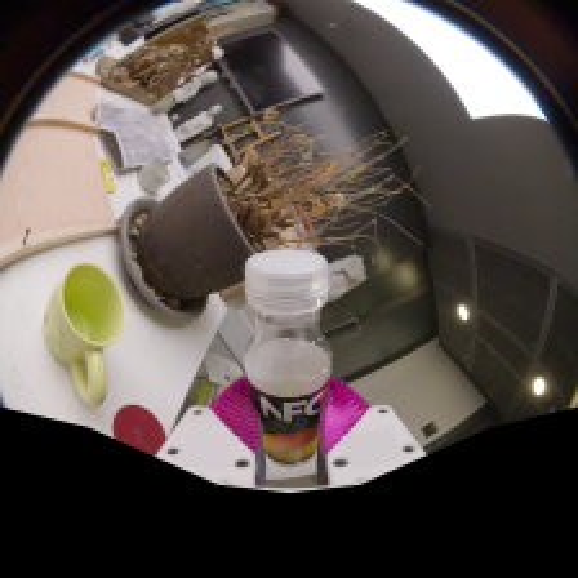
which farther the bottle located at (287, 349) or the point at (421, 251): the point at (421, 251)
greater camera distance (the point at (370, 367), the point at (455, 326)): the point at (370, 367)
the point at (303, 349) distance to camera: 0.10 m
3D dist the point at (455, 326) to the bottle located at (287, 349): 3.62 m
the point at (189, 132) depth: 1.71 m
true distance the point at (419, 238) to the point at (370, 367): 2.21 m
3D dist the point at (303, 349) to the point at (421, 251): 3.17 m
